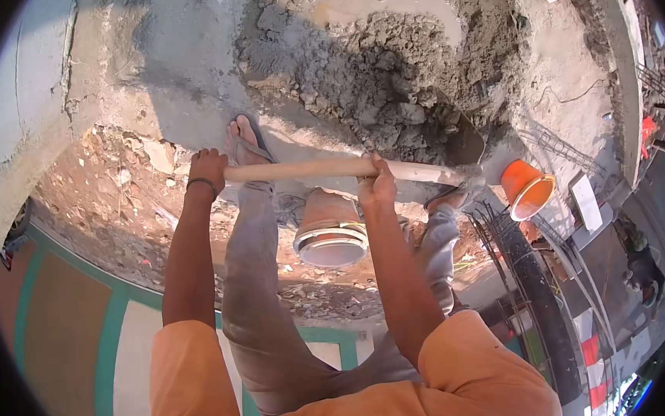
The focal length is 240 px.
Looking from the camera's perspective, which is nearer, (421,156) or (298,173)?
(298,173)

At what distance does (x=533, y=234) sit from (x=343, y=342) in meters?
2.22

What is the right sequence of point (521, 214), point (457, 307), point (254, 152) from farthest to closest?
point (457, 307)
point (521, 214)
point (254, 152)

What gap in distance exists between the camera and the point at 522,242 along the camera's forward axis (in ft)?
3.89

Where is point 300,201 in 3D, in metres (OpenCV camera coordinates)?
(-0.143, -0.028, 1.047)

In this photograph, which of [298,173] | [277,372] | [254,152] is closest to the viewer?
[277,372]

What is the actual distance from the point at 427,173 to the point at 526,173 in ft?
1.85

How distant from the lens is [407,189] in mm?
863

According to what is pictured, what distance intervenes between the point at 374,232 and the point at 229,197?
0.78 meters

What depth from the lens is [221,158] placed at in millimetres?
469

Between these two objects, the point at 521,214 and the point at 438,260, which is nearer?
the point at 438,260

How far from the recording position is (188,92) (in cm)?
53.1

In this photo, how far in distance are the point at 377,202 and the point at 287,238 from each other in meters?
0.92

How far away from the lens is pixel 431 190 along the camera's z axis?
0.89m

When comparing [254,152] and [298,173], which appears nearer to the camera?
[298,173]

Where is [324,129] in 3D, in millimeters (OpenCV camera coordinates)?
(-25, -247, 724)

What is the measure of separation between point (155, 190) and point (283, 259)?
2.804ft

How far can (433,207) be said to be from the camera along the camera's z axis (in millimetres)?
892

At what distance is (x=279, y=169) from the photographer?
47.9 centimetres

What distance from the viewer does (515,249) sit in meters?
1.16

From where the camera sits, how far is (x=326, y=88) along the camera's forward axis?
706 mm

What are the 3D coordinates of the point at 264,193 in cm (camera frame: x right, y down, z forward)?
(-17.4, -3.6, 58.7)

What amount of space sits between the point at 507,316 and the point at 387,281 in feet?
12.77
